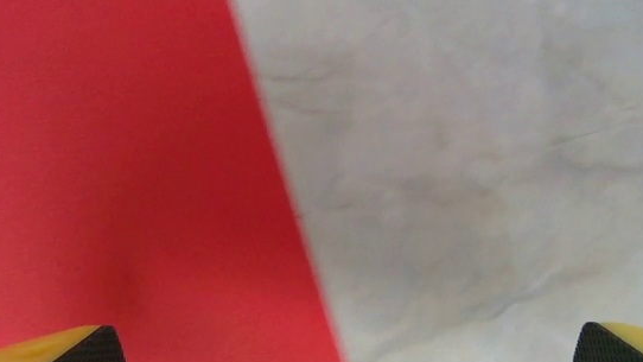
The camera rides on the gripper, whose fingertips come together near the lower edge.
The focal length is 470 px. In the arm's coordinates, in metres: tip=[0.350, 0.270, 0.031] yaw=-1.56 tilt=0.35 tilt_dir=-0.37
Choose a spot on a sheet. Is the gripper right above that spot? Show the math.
Sheet: at (109, 124)
Where the gripper would land: (337, 307)
Gap right in the picture ≈ -0.048 m
Gap up in the picture ≈ 0.045 m
Picture right, in the arm's axes = (cos(yaw), sin(yaw)) = (cos(-1.56), sin(-1.56)) = (0.011, -1.000)
Picture up, in the arm's axes = (-sin(yaw), cos(yaw)) = (1.000, 0.011)
Move = gap right × picture right + gap up × picture up = -0.048 × (0.011, -1.000) + 0.045 × (1.000, 0.011) = (0.044, 0.048) m
Goal = tip + move = (0.350, 0.270) + (0.044, 0.048) = (0.394, 0.318) m
Distance to move = √(0.044² + 0.048²) = 0.065 m
Lined up (within 0.02 m)? 0.065 ≥ 0.02, so no
